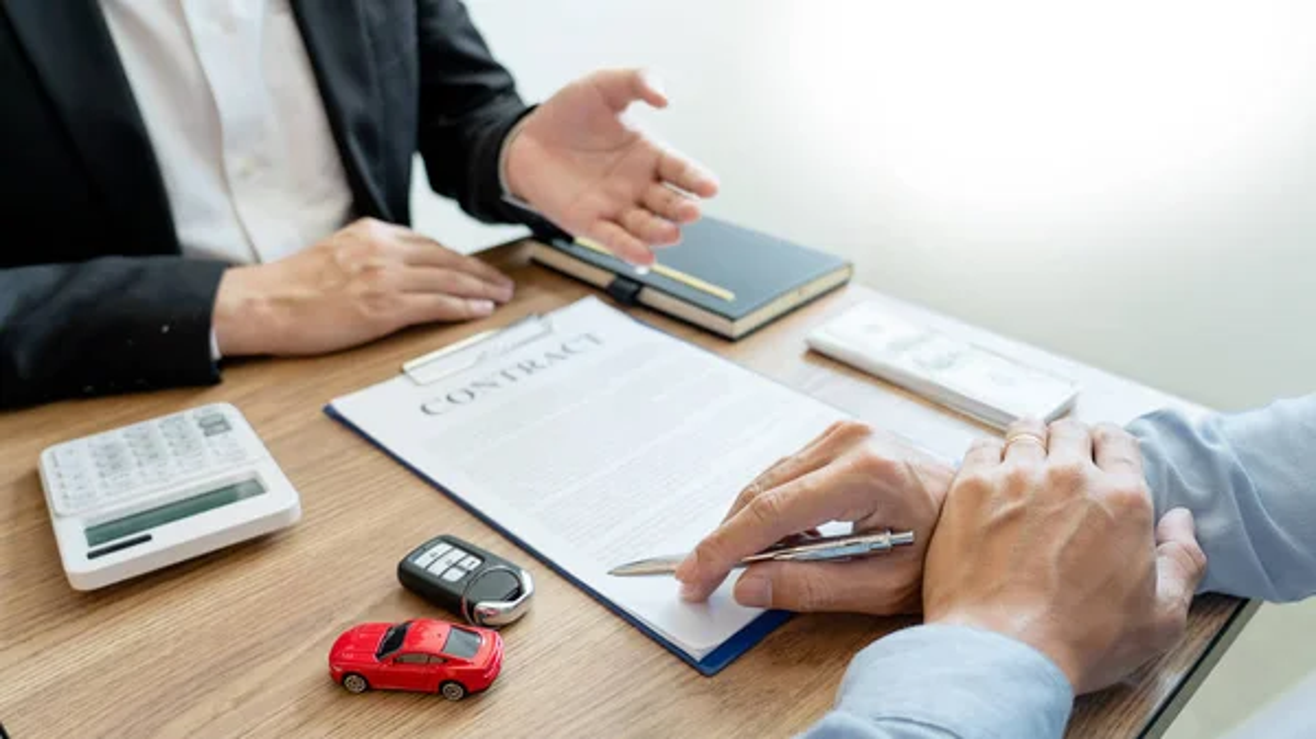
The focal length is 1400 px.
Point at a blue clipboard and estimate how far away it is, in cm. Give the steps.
Location: (702, 667)
Edge pixels: (325, 413), (738, 654)
Apparent size = sqrt((738 - 325)**2 + (654 - 413)**2) = 478 px
Real size ~ 20.3 cm
Depth = focal length * real size / apparent size = 1400 * 20.3 / 478 = 59.5 cm
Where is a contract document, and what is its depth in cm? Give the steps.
Location: (599, 457)
Edge pixels: (336, 400), (731, 501)
Apparent size = sqrt((731 - 336)**2 + (501 - 400)**2) = 408 px
Real size ~ 21.2 cm
Depth = focal length * real size / apparent size = 1400 * 21.2 / 408 = 72.7 cm
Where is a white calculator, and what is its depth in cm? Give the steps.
Location: (161, 494)
Edge pixels: (51, 518), (281, 470)
Apparent size = sqrt((281 - 51)**2 + (518 - 470)**2) = 235 px
Real size ~ 11.3 cm
Depth = focal length * real size / apparent size = 1400 * 11.3 / 235 = 67.3 cm
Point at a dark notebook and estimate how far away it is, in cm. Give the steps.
Location: (713, 264)
Edge pixels: (534, 257), (845, 281)
Apparent size = sqrt((845 - 534)**2 + (281 - 257)**2) = 312 px
Real size ~ 19.6 cm
Depth = focal length * real size / apparent size = 1400 * 19.6 / 312 = 87.9 cm
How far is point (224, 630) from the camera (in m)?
0.609
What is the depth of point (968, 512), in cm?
60.7
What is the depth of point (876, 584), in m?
0.599
